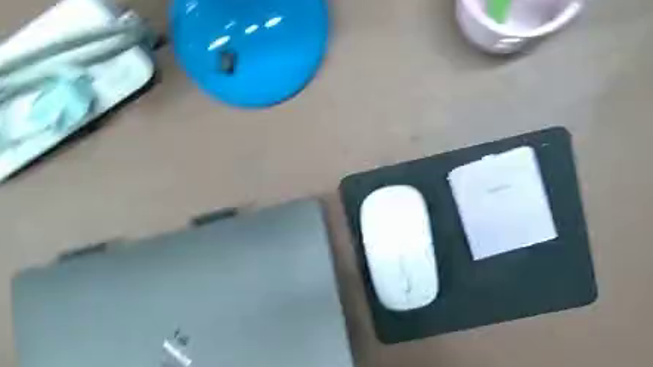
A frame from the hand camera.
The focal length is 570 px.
A grasp on the phone at x=503, y=203 requires a jaw opening of about 8 cm.
A grasp on the mouse at x=398, y=244 requires a jaw opening of about 6 cm.
From the shut laptop at x=191, y=342 to the mouse at x=398, y=244 it is 20 cm.
The mouse at x=398, y=244 has a depth from the camera of 50 cm.
